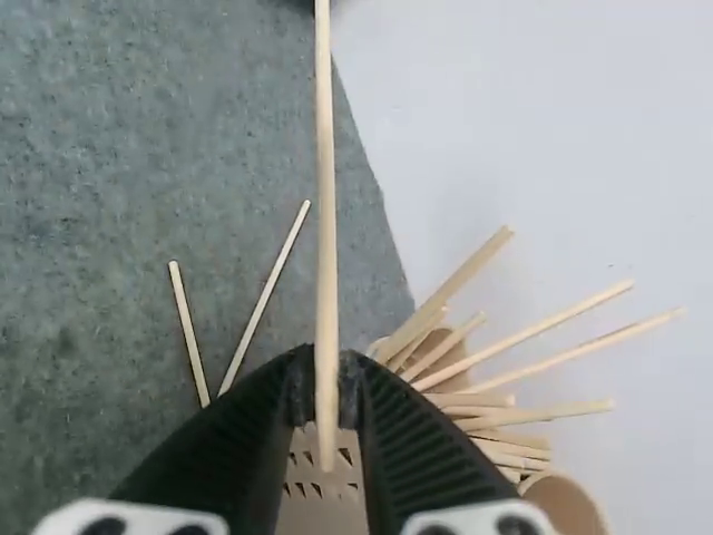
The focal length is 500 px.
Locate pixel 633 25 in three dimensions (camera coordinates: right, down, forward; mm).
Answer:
(177, -162, 335)

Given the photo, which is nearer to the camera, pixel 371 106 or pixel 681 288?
pixel 681 288

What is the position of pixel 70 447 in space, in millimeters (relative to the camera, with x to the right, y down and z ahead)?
(-161, 97, 273)

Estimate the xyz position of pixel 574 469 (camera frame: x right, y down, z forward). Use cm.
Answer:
(16.3, 15.9, 39.9)

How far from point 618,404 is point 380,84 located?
0.35m

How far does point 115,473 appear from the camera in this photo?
283 millimetres

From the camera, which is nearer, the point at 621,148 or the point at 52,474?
the point at 52,474

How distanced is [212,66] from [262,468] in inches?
15.88

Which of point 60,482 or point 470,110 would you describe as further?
point 470,110

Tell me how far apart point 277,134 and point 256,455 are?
1.265 ft

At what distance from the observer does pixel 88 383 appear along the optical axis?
0.29 m

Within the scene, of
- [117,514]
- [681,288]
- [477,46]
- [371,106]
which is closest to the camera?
[117,514]

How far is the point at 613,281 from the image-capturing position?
1.192 feet

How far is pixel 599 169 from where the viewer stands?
361mm

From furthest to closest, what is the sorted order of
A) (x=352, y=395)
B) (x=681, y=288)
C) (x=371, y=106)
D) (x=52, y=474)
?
1. (x=371, y=106)
2. (x=681, y=288)
3. (x=52, y=474)
4. (x=352, y=395)

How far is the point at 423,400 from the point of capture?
111mm

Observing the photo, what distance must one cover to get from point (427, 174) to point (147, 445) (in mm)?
314

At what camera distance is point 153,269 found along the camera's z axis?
333 mm

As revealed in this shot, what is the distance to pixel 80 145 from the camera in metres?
0.33

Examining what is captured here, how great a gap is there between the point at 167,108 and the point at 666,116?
350 millimetres

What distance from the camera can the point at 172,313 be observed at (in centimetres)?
33.2

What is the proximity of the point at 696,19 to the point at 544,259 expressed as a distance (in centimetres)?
18.3

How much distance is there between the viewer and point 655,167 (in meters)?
0.34
